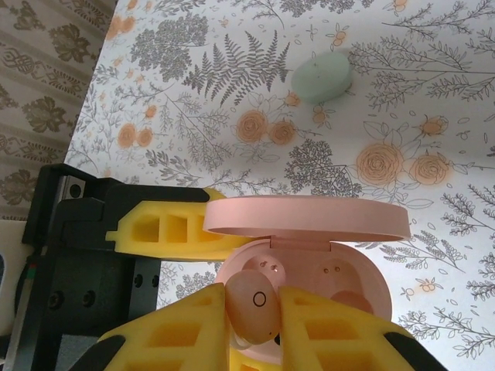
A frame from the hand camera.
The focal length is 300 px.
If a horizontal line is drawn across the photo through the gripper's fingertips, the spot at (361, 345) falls below it.
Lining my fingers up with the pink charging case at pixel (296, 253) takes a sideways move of 0.6 inches to the right.
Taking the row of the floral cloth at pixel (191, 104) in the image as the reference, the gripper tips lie below it.
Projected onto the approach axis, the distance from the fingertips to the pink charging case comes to 0.6 inches.
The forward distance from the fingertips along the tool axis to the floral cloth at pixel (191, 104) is 13.6 inches.
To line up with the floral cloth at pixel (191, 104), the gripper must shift left.
